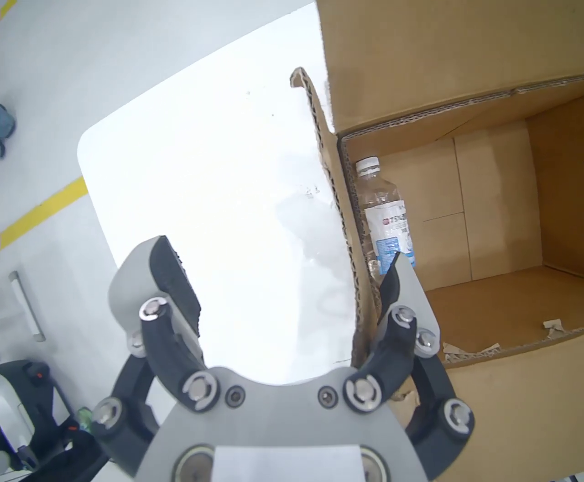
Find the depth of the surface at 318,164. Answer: It's roughly 13.8 in from the lens.
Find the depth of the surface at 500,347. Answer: It's roughly 7.3 in from the lens.
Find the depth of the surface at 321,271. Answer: It's roughly 14.7 in from the lens.
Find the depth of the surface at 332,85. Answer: It's roughly 7.0 in from the lens.
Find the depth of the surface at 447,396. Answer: It's roughly 2.7 in from the lens.
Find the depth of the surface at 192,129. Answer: It's roughly 14.8 in from the lens.
